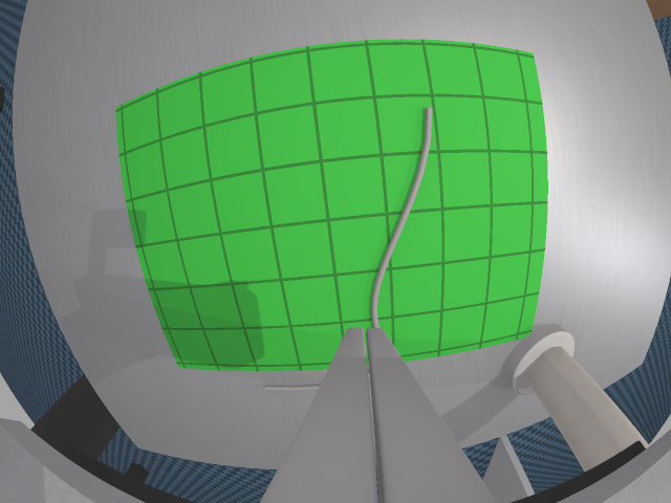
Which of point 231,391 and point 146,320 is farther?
point 231,391

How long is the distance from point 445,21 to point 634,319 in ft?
1.521

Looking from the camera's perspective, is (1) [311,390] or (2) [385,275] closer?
(2) [385,275]

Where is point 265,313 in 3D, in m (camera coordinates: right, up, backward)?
(-0.061, -0.055, -0.240)

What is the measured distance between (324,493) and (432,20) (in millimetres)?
275

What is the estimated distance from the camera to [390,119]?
0.191 m

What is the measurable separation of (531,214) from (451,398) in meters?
0.211

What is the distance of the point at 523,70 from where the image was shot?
17.0 centimetres

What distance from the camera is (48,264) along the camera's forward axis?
23.8 cm

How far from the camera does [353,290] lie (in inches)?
9.09

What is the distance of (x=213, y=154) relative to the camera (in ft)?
0.660

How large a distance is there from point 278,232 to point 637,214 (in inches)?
16.28

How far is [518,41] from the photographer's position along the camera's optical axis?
0.162 metres

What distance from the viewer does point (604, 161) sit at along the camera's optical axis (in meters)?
0.187

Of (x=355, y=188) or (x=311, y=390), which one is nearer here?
(x=355, y=188)

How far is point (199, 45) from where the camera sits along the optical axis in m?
0.173

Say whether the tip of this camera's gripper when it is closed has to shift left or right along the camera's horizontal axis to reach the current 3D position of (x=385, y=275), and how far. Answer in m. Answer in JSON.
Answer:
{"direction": "right", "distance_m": 0.030}

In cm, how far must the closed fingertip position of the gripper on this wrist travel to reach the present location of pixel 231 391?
24.7

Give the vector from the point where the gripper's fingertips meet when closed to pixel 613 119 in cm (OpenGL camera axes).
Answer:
(28.6, 17.0, -7.0)

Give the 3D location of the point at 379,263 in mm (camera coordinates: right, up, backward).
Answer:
(35, -10, -224)

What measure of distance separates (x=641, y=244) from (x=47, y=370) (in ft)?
9.439

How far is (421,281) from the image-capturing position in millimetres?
227

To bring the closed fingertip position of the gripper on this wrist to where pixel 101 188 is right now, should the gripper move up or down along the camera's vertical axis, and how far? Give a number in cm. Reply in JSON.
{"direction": "up", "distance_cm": 9.3}

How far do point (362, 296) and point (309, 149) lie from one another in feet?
0.408

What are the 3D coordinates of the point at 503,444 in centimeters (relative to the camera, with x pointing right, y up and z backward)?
(89.8, -103.3, -106.9)
